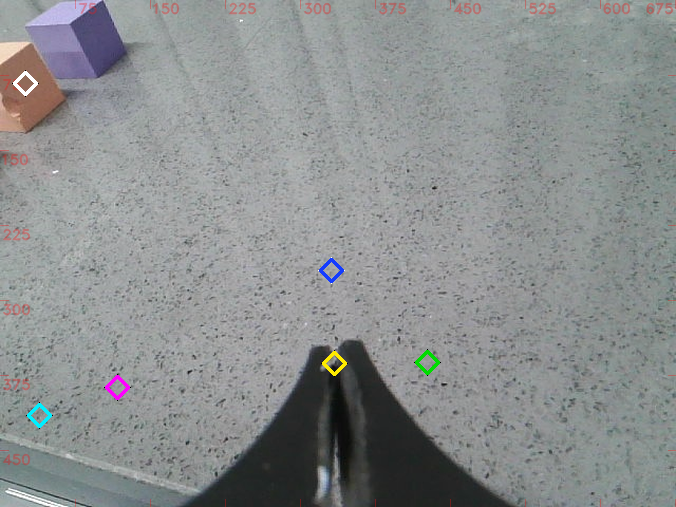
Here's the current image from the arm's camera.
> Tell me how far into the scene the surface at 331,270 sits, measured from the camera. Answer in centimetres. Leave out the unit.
30.9
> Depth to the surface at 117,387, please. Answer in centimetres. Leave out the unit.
27.6
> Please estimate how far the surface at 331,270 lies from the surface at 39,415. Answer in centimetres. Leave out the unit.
17.1
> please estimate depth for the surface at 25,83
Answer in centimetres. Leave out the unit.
49.0
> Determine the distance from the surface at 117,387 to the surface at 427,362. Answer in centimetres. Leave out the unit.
16.2
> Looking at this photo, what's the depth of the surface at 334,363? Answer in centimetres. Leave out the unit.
10.2
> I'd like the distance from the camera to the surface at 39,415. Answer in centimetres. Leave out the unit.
27.1
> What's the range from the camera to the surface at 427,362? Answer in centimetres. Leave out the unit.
25.6
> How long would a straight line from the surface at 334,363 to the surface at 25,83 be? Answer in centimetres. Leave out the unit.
51.3
